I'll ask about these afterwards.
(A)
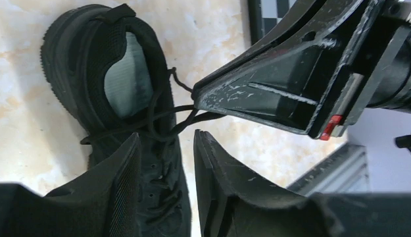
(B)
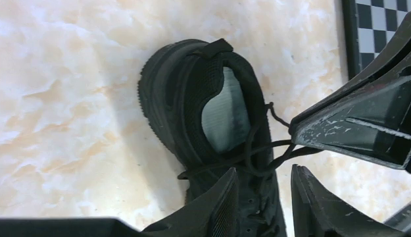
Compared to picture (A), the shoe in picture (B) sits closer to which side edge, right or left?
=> right
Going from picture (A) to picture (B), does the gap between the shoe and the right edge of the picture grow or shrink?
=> shrink
